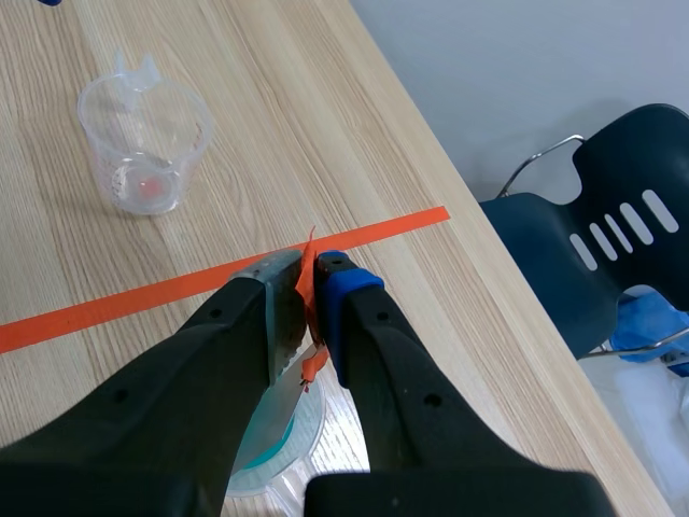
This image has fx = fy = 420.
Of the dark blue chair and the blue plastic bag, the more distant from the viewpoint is the blue plastic bag.
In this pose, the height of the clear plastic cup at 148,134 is 9 cm.
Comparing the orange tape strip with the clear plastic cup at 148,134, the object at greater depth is the clear plastic cup.
